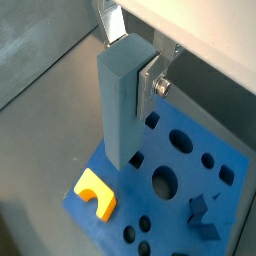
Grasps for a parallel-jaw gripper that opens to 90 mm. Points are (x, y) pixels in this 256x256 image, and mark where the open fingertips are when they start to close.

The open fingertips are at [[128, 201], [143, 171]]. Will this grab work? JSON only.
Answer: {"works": false, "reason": "misses"}

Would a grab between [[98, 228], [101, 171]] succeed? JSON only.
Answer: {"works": true}

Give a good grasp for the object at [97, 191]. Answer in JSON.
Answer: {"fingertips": [[91, 209], [108, 178]]}

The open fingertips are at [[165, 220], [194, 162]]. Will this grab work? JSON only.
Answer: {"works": false, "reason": "misses"}

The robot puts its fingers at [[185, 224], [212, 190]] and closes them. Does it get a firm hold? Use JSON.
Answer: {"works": true}

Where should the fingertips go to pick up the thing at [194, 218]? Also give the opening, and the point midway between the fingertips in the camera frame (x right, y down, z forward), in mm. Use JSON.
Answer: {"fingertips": [[197, 187], [217, 252]], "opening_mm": 64, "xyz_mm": [115, 96, 219]}

